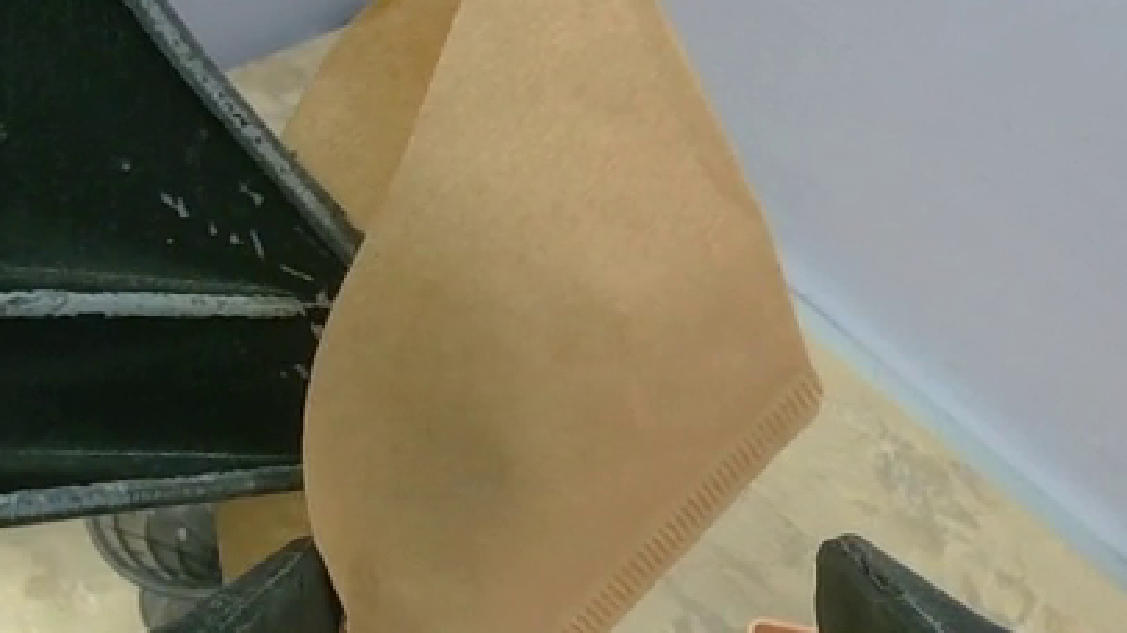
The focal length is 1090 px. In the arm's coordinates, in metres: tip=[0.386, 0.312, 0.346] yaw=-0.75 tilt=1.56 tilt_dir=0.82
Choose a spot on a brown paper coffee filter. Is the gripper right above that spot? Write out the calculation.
Brown paper coffee filter: pixel (562, 365)
Spot straight below the gripper: (569, 593)
Error right in the picture ≈ -0.004 m
Error up in the picture ≈ 0.017 m
Picture right, in the arm's axes = (cos(yaw), sin(yaw)) = (cos(-0.75), sin(-0.75)) = (0.732, -0.682)
Picture up, in the arm's axes = (-sin(yaw), cos(yaw)) = (0.682, 0.732)
Move = error right × picture right + error up × picture up = -0.004 × (0.732, -0.682) + 0.017 × (0.682, 0.732) = (0.009, 0.015) m
Target = tip + move = (0.386, 0.312) + (0.009, 0.015) = (0.395, 0.327) m
Distance to move = √(0.009² + 0.015²) = 0.017 m
Lined up (within 0.02 m)? 0.017 < 0.02, so yes
